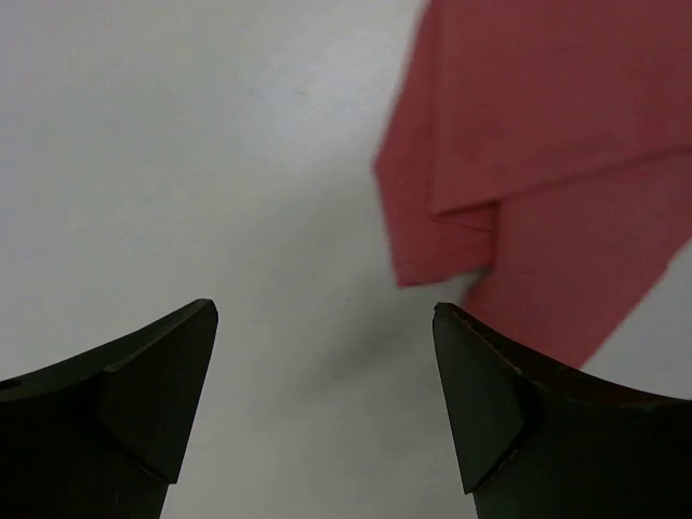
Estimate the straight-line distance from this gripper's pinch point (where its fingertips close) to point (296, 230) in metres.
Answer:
0.155

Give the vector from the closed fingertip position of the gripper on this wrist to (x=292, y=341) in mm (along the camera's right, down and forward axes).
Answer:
(-28, 40, 164)

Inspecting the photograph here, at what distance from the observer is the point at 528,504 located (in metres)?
0.078

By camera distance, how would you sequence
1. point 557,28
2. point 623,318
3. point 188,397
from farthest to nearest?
point 623,318
point 557,28
point 188,397

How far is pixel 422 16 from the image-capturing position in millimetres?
262

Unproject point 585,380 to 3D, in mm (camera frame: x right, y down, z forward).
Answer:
(48, 22, 81)

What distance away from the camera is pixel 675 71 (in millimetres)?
244

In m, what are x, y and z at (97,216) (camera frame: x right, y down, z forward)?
(-0.179, -0.035, 0.315)

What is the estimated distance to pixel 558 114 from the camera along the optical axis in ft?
0.834

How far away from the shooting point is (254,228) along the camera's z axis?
0.301m

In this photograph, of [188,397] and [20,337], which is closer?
[188,397]

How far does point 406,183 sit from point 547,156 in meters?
0.087

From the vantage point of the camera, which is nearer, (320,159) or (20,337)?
(320,159)

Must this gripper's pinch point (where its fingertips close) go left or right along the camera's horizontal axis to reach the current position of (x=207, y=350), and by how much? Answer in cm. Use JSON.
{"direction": "left", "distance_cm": 3.9}

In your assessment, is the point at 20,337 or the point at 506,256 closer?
the point at 506,256

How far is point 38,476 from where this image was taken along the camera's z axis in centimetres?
6.6

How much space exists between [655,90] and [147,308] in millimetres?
367

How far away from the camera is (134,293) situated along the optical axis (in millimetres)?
322

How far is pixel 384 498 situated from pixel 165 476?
26.6 centimetres

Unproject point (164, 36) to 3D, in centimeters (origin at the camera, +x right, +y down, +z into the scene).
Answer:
(-11.7, -15.4, 28.5)

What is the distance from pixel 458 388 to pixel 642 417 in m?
0.073

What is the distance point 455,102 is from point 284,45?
11.7 cm

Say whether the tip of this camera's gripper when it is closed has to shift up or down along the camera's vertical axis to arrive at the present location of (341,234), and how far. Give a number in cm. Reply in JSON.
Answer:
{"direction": "up", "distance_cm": 3.7}

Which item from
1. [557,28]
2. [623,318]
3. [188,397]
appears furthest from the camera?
[623,318]

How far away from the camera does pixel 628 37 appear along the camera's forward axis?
24.4 cm

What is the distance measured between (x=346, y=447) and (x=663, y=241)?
26.0cm

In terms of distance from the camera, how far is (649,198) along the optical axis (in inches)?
10.21
